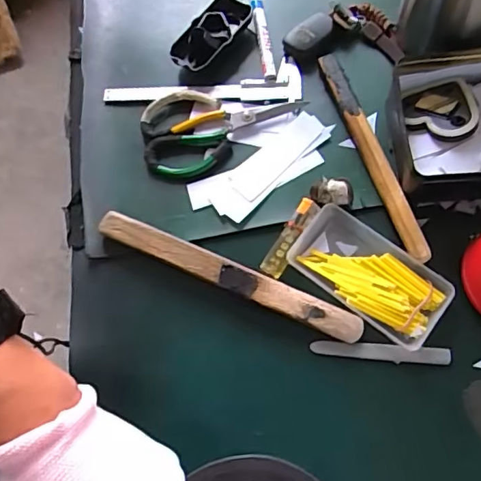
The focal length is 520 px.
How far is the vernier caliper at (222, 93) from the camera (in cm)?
60.3
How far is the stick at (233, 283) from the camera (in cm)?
51.1
